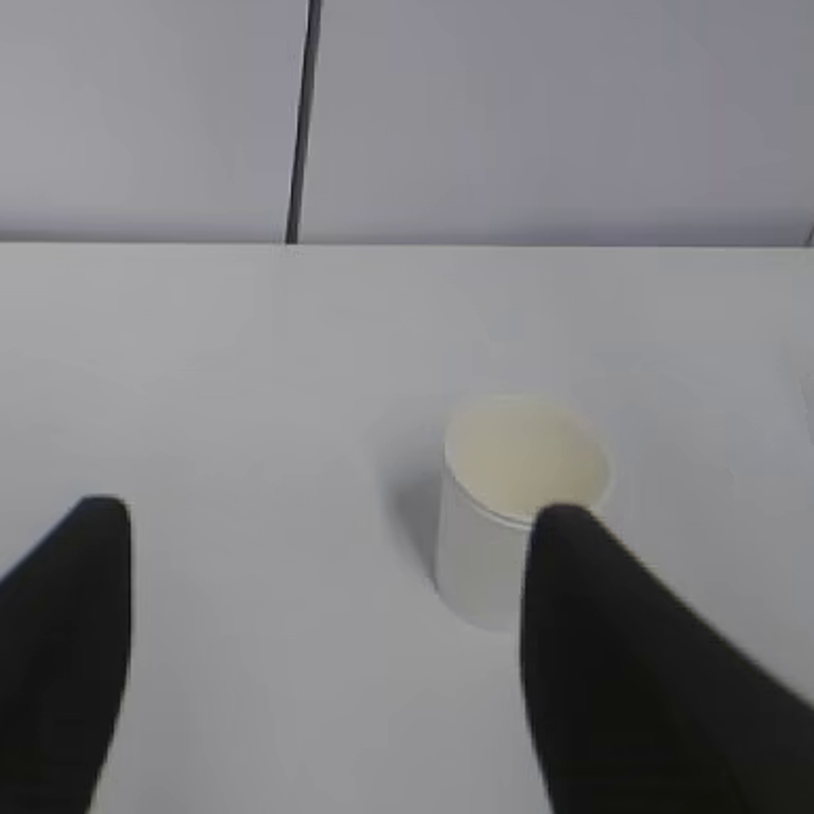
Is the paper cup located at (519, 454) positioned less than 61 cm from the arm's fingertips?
yes

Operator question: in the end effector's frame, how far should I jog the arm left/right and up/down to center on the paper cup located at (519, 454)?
8.6 cm to the right; 17.5 cm down

